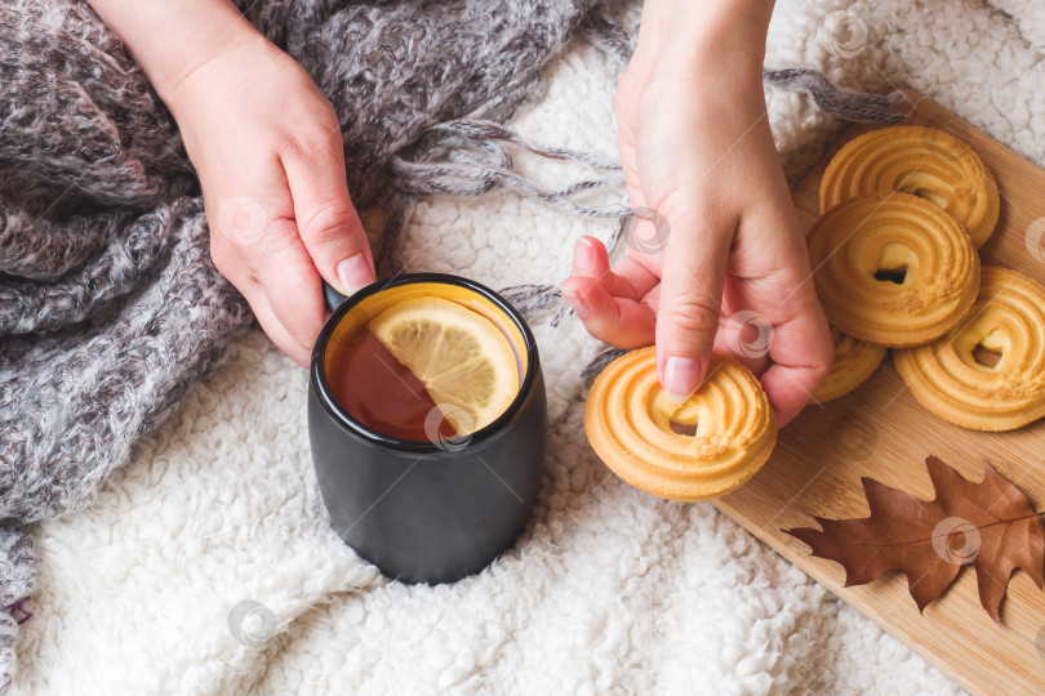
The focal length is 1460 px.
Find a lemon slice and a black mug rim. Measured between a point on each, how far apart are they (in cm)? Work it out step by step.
Lemon slice: at (452, 358), depth: about 53.0 cm
Black mug rim: at (403, 442), depth: about 49.9 cm
Gap in the image plane: about 3.2 cm
Depth gap = 53.0 - 49.9 = 3.1 cm
Total distance = sqrt(gap in the image plane^2 + depth gap^2) = sqrt(3.2^2 + 3.1^2) = 4.5 cm
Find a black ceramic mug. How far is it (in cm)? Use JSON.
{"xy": [432, 474], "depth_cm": 50.9}
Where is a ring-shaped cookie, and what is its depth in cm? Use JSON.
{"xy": [680, 431], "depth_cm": 58.0}
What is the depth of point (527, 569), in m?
0.584
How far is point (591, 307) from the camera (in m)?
0.554
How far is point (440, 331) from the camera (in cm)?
53.3
